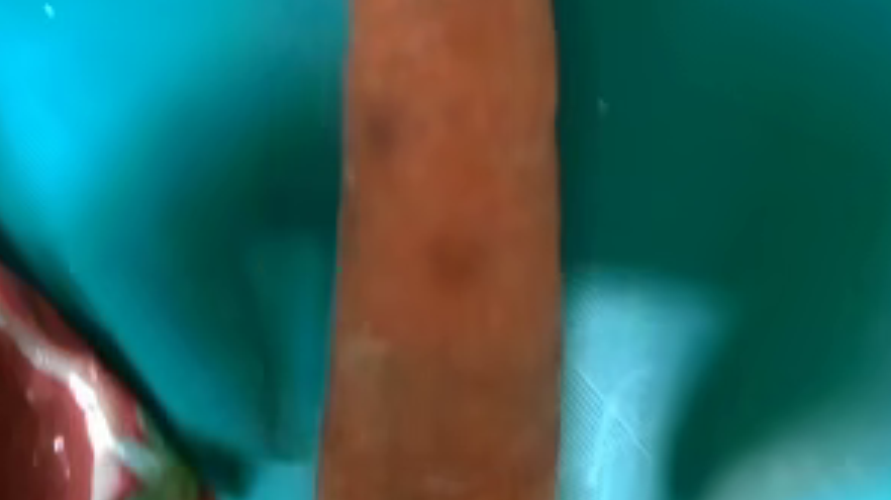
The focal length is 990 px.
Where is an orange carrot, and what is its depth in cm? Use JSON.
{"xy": [440, 422], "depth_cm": 8.3}
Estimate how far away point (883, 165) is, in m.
0.085
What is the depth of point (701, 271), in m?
0.092
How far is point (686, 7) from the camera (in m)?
0.082
